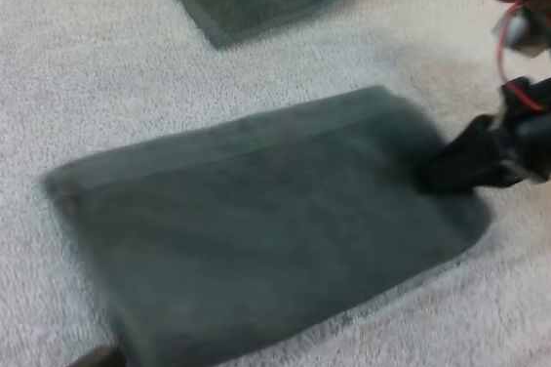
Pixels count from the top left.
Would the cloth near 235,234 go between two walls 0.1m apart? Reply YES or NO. NO
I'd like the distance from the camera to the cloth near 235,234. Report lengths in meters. 0.366
